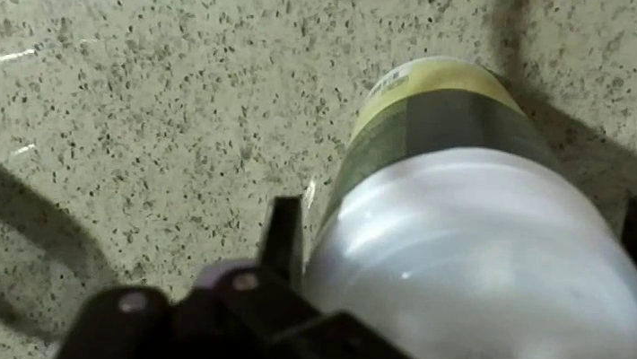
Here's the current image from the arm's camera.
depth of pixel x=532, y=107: 34.0 centimeters
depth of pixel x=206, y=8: 34.3 centimeters
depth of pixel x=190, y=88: 35.7 centimeters
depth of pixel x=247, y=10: 34.1 centimeters
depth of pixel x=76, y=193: 38.4 centimeters
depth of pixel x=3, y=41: 36.1 centimeters
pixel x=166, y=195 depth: 37.8 centimeters
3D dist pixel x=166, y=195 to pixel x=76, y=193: 5.3 centimeters
